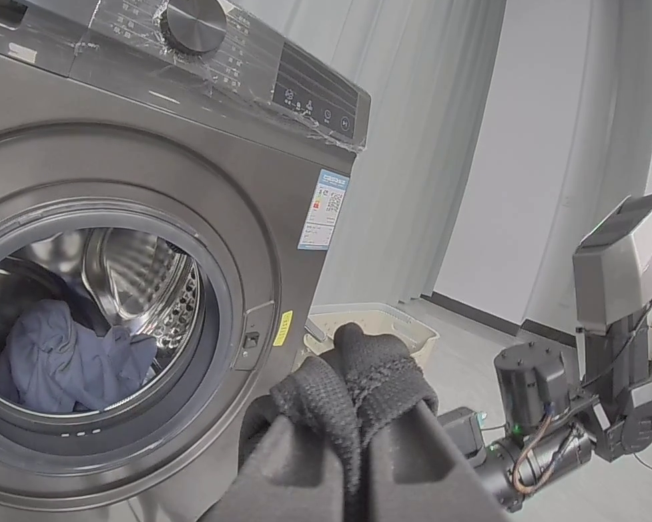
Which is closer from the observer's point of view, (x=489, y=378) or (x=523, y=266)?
(x=489, y=378)

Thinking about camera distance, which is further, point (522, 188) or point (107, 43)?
point (522, 188)

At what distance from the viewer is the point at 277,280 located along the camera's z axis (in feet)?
1.512

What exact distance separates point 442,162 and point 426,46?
75.9 centimetres

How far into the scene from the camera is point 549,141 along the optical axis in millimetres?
2105

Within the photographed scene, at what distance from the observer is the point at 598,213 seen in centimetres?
210.0

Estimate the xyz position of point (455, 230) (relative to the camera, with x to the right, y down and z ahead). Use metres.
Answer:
(0.968, -0.202, 2.497)

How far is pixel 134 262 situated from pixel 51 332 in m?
0.202

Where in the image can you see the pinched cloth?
(356, 387)

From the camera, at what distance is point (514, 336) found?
2282mm

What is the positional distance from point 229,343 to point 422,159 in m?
1.652

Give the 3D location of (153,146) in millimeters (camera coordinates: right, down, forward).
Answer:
(-156, -95, 279)

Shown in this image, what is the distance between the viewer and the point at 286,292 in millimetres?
480

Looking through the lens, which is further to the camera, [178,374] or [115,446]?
[178,374]

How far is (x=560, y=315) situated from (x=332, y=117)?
103.67 inches

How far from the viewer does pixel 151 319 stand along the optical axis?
2.141ft

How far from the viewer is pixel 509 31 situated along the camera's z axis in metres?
2.153

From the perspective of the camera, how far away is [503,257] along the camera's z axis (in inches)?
91.73
